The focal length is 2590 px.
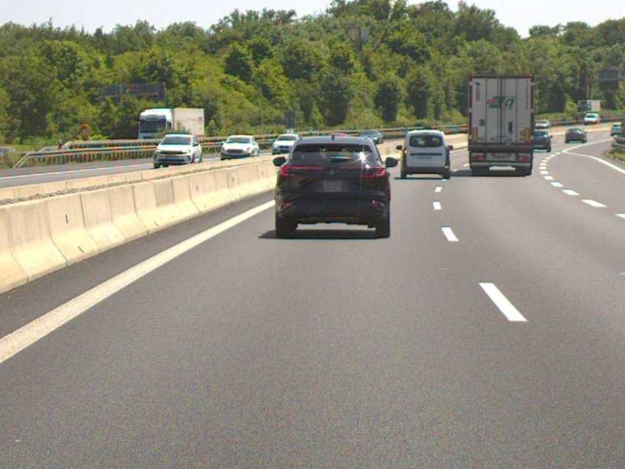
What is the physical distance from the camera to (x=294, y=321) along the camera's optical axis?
21.2 metres

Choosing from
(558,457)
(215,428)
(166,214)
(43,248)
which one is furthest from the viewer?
(166,214)

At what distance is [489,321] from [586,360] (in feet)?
11.1

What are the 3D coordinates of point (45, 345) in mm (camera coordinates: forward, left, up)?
(18929, 1942, -798)

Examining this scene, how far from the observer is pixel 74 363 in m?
17.6

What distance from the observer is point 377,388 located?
622 inches

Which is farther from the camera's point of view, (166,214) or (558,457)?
(166,214)

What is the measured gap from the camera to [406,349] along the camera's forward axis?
1864 centimetres

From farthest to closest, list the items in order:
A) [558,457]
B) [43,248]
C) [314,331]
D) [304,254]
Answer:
[304,254] > [43,248] > [314,331] > [558,457]

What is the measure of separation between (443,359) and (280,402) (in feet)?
10.2

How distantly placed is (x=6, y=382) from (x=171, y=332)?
4018mm

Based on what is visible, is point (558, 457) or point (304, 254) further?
point (304, 254)

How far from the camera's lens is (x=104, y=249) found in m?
32.4

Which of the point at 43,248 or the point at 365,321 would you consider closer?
the point at 365,321

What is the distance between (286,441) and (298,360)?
4421 mm

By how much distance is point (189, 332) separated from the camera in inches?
788

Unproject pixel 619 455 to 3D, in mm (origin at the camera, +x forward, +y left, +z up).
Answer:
(12634, -1497, -1067)

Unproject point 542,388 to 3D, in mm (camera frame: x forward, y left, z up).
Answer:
(15837, -1403, -932)

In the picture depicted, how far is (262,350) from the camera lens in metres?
18.4

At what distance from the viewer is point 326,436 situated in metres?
13.3

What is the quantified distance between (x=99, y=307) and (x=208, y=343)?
155 inches

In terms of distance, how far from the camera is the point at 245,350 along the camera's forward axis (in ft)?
60.2

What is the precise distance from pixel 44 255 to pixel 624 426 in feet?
47.8
